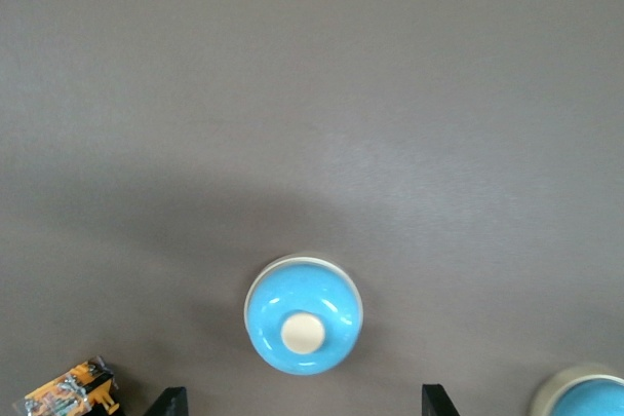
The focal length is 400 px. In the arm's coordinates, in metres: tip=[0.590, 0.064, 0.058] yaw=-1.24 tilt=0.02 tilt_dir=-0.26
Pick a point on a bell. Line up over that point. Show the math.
Bell: at (304, 313)
Going straight down, the gripper lands at: (307, 365)
Offset right in the image ~ -0.002 m
Offset up in the image ~ 0.026 m
Image right, in the arm's axes = (cos(yaw), sin(yaw)) = (cos(-1.24), sin(-1.24)) = (0.325, -0.946)
Image up, in the arm's axes = (-sin(yaw), cos(yaw)) = (0.946, 0.325)
Move = offset right * image right + offset up * image up = -0.002 * (0.325, -0.946) + 0.026 * (0.946, 0.325) = (0.024, 0.010) m
Target = tip + move = (0.590, 0.064) + (0.024, 0.010) = (0.614, 0.074) m
Distance to move = sqrt(0.024**2 + 0.010**2) = 0.026 m
Lined up before moving (within 0.02 m)? 0.026 >= 0.02, so no
